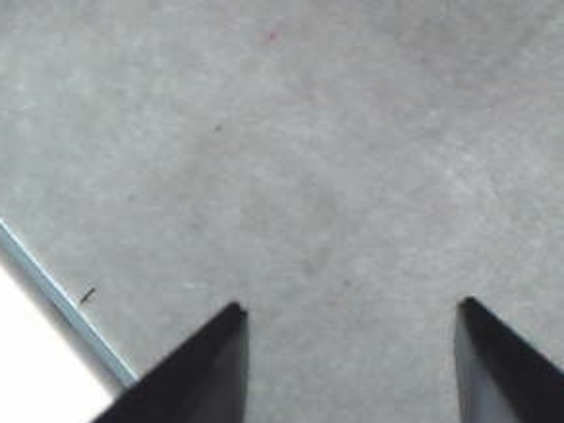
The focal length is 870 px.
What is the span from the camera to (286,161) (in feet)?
1.226

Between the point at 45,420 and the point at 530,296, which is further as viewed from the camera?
the point at 45,420

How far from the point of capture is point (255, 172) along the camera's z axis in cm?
37.7

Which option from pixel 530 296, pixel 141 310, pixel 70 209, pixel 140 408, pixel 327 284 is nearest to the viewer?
pixel 140 408

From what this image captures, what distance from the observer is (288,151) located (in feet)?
1.229

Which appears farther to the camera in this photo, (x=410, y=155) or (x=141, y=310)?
(x=141, y=310)

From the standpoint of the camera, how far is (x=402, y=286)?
0.338 meters

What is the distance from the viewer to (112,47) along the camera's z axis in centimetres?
43.0

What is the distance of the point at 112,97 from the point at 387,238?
0.157m

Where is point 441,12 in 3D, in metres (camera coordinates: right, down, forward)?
(0.069, -0.086, 0.368)

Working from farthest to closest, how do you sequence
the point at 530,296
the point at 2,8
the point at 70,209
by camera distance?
the point at 2,8
the point at 70,209
the point at 530,296

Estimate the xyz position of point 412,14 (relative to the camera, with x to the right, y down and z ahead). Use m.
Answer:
(0.057, -0.086, 0.373)

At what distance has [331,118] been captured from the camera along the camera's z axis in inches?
14.62

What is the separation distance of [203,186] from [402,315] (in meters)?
0.107

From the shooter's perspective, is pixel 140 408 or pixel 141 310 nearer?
pixel 140 408

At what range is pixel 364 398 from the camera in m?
0.332

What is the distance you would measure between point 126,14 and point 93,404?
0.611 feet

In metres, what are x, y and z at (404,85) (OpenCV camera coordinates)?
(0.052, -0.053, 0.363)

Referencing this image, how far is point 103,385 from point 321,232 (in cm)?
11.0

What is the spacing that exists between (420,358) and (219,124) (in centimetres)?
13.9

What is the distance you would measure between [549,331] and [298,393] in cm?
9.7

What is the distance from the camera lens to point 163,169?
39.6 centimetres

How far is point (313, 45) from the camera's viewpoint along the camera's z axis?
1.269 feet
